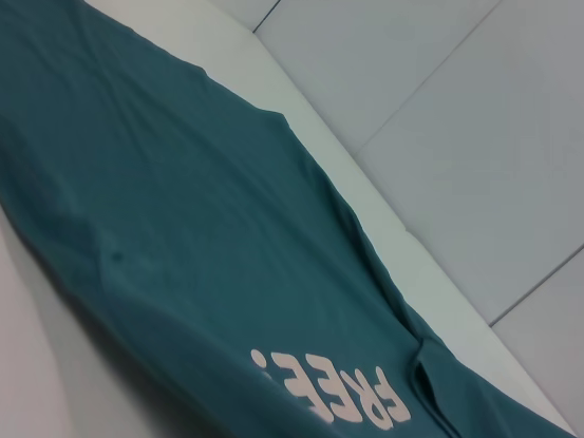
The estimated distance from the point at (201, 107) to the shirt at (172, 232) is 29.1 cm.
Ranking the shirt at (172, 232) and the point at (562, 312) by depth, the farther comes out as the point at (562, 312).
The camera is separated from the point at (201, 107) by 70.4 cm.
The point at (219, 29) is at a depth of 112.8 cm.
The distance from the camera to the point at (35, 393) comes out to 26.8 cm.
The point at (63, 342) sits 30.1 cm from the camera.
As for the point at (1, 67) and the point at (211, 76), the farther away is the point at (211, 76).
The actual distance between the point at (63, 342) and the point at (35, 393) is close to 3.6 cm.
